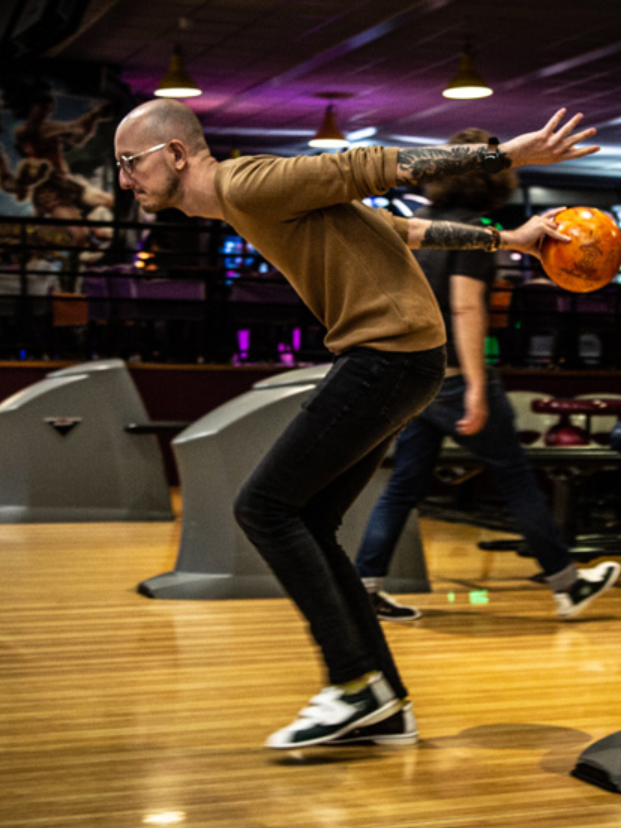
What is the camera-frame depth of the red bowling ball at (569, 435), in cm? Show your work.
Edges: (543, 439), (590, 439)
Real size parallel to the image plane: about 21.6 cm
Size in pixels = 590 - 543 = 47 px
Focal length: about 1350 px
Depth = focal length * real size / size in pixels = 1350 * 21.6 / 47 = 620.4 cm
